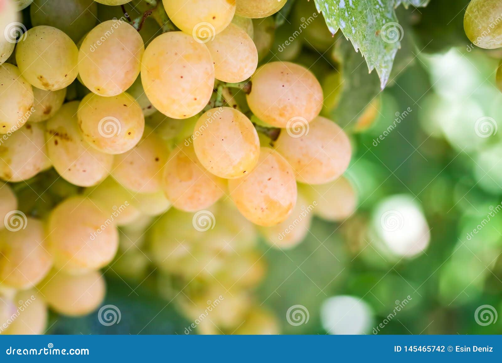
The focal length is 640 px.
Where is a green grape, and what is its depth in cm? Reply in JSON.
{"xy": [177, 75], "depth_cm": 16.6}
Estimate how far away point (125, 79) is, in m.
0.173
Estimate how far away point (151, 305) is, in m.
0.242
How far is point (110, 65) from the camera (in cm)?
16.9
